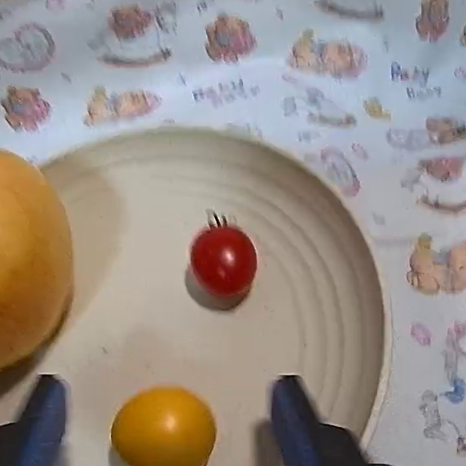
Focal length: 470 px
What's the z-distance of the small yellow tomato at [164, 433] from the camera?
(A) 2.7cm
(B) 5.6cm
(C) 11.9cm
C
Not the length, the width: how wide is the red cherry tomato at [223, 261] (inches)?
1.0in
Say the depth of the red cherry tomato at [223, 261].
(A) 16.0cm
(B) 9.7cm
A
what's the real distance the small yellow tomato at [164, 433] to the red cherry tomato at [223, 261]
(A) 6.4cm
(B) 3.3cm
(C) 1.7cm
A
